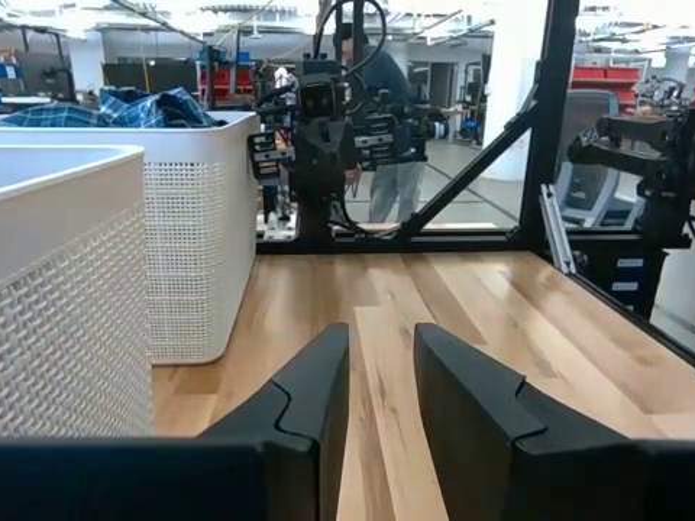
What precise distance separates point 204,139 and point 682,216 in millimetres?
827

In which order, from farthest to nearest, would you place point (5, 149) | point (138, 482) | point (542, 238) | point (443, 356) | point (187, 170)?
point (542, 238)
point (187, 170)
point (5, 149)
point (443, 356)
point (138, 482)

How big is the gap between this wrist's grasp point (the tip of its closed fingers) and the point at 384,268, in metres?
0.587

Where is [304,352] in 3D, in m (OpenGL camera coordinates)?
(-0.008, -0.017, -0.086)

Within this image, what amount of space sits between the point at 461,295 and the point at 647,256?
0.442 m

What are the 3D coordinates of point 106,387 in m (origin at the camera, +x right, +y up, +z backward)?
(-0.097, -0.051, -0.187)

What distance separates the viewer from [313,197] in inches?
28.46

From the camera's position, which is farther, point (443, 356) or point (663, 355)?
point (663, 355)

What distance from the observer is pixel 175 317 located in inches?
15.36

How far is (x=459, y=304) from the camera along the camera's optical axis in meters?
0.583

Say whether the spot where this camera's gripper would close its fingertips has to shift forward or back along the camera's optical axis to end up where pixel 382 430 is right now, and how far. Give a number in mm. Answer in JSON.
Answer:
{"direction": "forward", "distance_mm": 257}

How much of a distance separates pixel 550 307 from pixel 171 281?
1.455ft

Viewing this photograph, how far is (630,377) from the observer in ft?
1.433

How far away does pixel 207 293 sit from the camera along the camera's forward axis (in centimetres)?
39.6

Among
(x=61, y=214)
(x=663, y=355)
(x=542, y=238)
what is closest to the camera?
(x=61, y=214)

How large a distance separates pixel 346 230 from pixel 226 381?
1.304 ft

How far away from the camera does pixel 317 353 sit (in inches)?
3.33

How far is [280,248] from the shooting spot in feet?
2.473

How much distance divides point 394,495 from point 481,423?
0.274 metres

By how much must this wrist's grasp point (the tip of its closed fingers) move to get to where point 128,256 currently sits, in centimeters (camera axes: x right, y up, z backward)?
(-10.7, 2.2, -9.6)

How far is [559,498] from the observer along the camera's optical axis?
0.160 feet

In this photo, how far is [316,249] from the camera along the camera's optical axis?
2.494 feet

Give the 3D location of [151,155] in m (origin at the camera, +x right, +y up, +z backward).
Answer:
(-0.141, 0.075, -0.335)

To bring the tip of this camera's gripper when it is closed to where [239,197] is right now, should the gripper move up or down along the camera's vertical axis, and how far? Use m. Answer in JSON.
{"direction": "up", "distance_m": 0.085}

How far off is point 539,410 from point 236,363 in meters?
0.415

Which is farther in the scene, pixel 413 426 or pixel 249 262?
pixel 249 262

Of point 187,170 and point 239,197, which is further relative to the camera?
point 239,197
